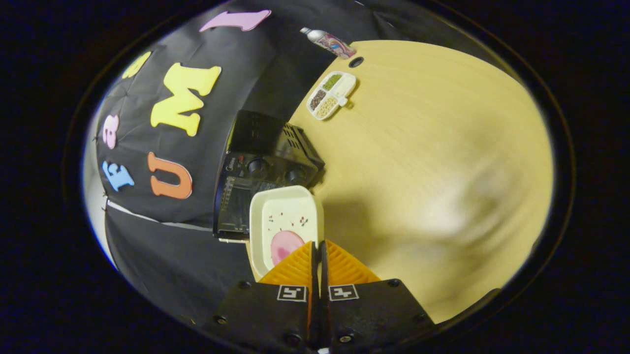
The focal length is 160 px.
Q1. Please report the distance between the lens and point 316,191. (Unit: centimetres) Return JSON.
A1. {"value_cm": 33.8}

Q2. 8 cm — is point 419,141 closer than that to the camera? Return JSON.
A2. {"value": false}

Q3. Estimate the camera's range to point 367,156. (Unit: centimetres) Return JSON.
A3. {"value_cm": 24.9}

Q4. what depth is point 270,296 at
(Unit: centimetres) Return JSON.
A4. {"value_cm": 5.5}

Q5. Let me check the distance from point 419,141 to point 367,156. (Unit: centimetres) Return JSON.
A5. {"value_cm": 9.3}

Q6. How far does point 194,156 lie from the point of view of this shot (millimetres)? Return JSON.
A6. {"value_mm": 516}

